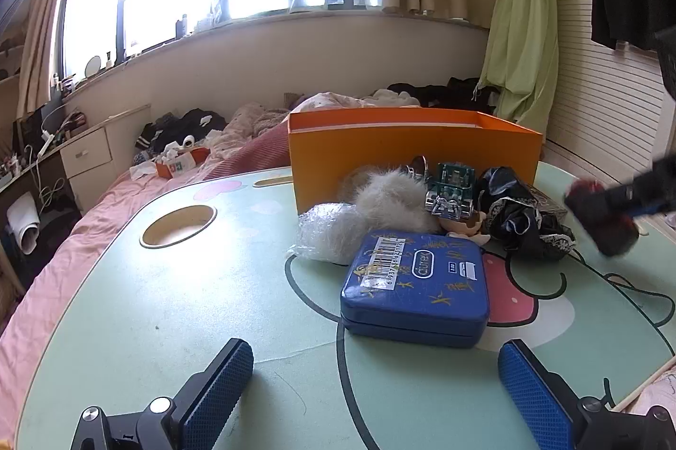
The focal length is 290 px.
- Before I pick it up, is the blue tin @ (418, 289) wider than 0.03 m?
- Yes.
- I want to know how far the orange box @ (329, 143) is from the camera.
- It's roughly 19.4 cm from the lens.
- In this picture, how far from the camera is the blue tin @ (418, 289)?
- Around 12.6 cm.
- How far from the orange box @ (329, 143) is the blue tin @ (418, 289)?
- About 12.6 cm.
